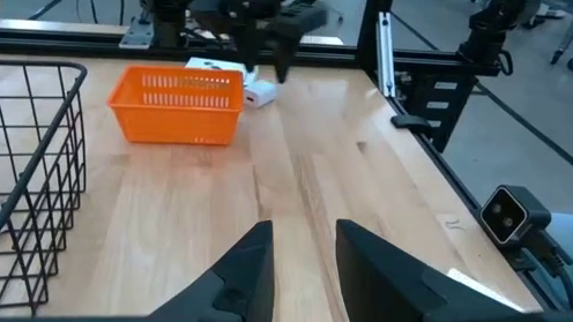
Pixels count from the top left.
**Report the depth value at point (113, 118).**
47.9 centimeters.

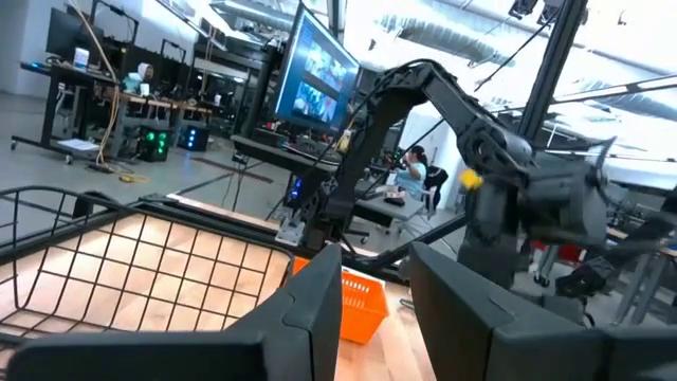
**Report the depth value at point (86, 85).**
346.6 centimeters.

